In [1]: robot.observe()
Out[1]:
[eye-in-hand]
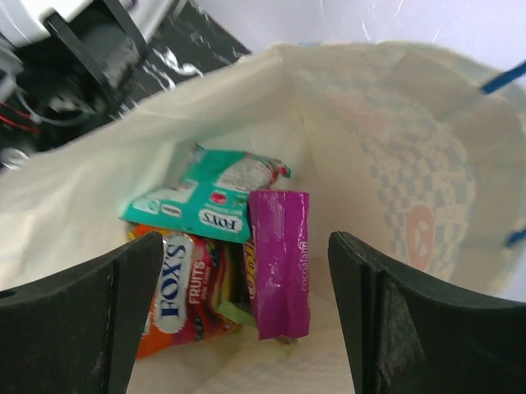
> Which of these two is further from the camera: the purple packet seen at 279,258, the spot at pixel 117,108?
spot at pixel 117,108
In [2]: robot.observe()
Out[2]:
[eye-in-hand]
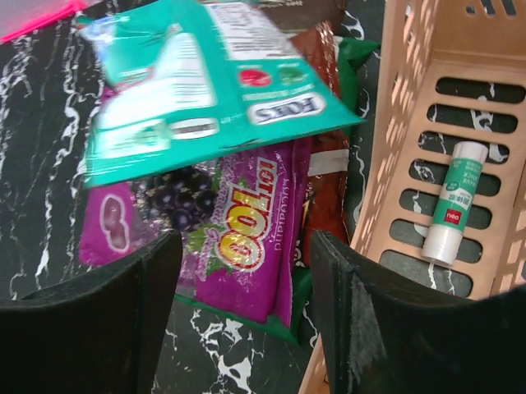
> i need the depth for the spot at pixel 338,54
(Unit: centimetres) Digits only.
23.0
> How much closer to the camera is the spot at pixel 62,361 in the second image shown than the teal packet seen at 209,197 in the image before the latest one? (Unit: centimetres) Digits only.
26.3
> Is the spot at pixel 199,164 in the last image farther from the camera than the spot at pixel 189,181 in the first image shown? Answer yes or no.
no
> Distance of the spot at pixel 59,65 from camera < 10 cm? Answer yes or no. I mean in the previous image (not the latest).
no
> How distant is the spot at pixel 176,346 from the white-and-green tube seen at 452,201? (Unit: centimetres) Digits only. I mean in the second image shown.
23.4
